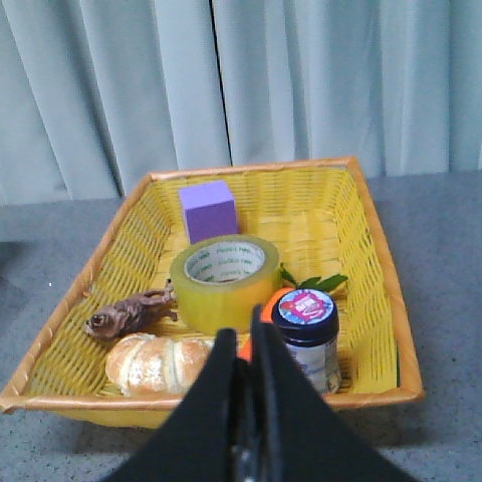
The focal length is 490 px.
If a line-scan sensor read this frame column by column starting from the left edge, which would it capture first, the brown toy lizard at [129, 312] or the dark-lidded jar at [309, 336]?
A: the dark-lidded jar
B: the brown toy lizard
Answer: B
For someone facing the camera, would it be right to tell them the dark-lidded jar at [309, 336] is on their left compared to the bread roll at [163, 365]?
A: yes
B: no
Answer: A
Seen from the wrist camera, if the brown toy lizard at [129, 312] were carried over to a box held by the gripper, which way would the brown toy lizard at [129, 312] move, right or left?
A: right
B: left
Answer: A
